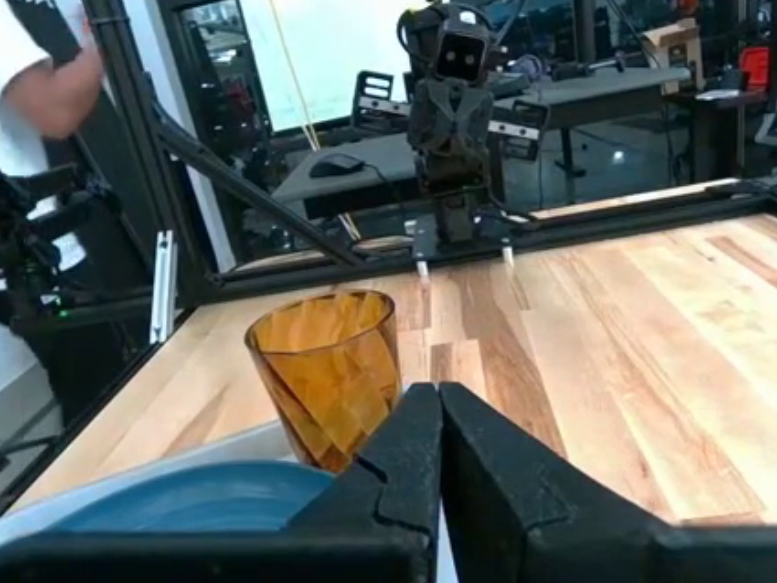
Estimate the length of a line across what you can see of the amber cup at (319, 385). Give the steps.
Physical size: about 7.3 cm
Edges: (277, 404), (395, 351)
Size in the image = sqrt((395 - 277)^2 + (404 - 351)^2) = 129 px
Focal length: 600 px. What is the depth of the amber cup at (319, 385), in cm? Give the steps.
Depth = focal length * physical size / size in the image = 600 * 7.3 / 129 = 34.0 cm
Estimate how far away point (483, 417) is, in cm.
8.8
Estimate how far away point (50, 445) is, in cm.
51.6
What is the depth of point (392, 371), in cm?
34.3
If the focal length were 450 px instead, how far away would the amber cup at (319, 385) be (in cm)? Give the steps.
Depth = focal length * physical size / size in the image = 450 * 7.3 / 129 = 25.5 cm
